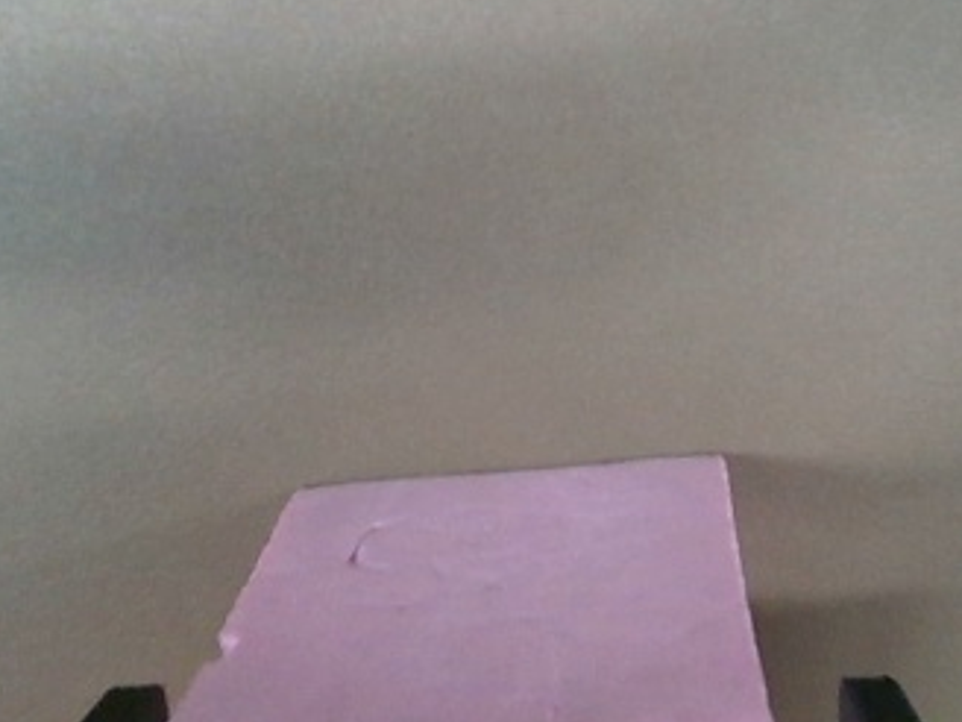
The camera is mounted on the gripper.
What depth does the camera see the pink-lilac block near (488, 708) at? Roughly is fine.
Answer: Approximately 12 centimeters
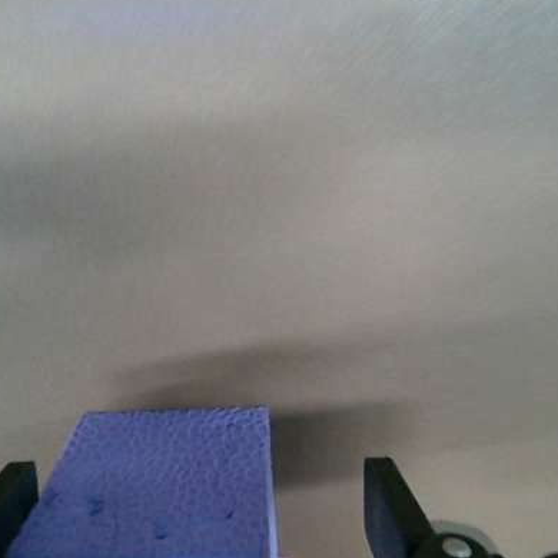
What depth does the camera see the purple foam cube near (148, 501) at? Roughly is fine.
Answer: Approximately 14 centimeters
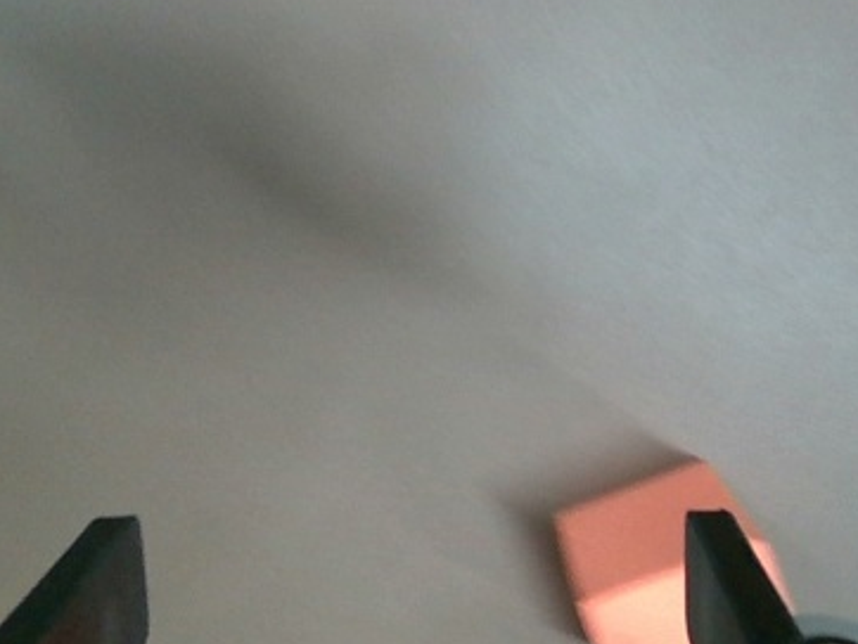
What depth does the camera see the salmon-pink block near (650, 593) at? Roughly is fine.
Answer: Approximately 27 centimeters
